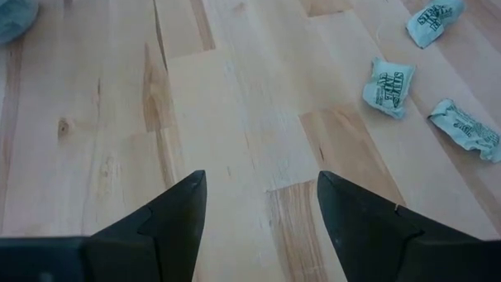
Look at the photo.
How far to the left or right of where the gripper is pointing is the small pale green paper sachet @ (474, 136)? Right by 146mm.
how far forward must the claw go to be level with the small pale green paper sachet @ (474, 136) ~70mm.
